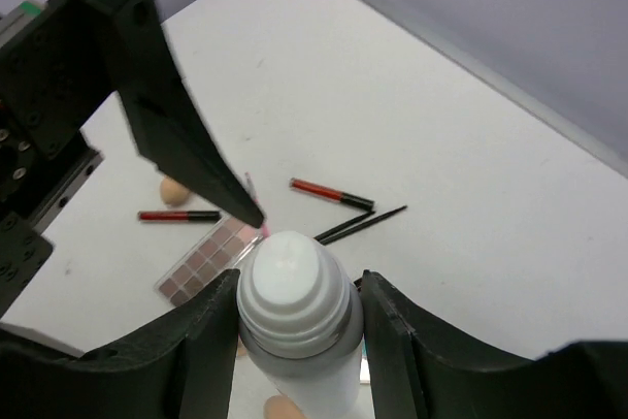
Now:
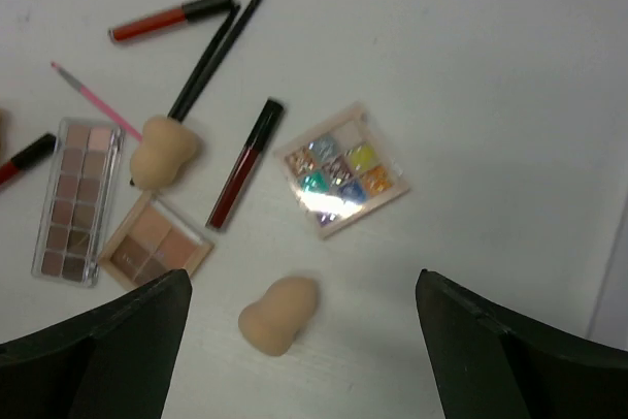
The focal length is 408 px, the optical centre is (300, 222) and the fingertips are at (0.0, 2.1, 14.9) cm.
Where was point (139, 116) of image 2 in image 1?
[280, 230]
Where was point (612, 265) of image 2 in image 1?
out of view
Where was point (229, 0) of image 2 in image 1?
[371, 206]
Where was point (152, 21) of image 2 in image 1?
[320, 189]
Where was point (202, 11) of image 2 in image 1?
[353, 203]
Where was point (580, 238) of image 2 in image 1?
out of view
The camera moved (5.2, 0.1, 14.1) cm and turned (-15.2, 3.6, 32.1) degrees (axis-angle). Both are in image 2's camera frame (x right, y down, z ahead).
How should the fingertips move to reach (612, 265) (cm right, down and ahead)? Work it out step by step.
In image 1: out of view, so can't triangulate
Estimated depth ≈ 24.3 cm
Right of the camera ≈ 18.9 cm
Down from the camera ≈ 2.6 cm
From the fingertips = (right, down, depth) - fingertips = (18.9, 2.6, 24.3) - (0.0, 2.1, 14.9) = (18.9, 0.5, 9.4) cm
Between the fingers? no
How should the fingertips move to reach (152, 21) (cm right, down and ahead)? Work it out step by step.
In image 1: (320, 189)
Lens distortion: small
Corrected for the turn = (320, 189) rotated by (15.2, -3.6, -32.1) degrees = (243, 82)
Parallax in x = 243 - 152 = 91 px
Pixels from centre = 243 - 300 = -57 px
Depth = (focal length · move right - pixels from centre · move ahead) / parallax = (408 · 5.2 - (-57) · 14.1) / 91 = (2121.6 - (-803.7)) / 91 = 2925.3 / 91 = 32.1 cm
Right of the camera ≈ -11.8 cm
Down from the camera ≈ -16.0 cm
From the fingertips = (right, down, depth) - fingertips = (-11.8, -16.0, 32.1) - (0.0, 2.1, 14.9) = (-11.8, -18.1, 17.2) cm
Between the fingers? no
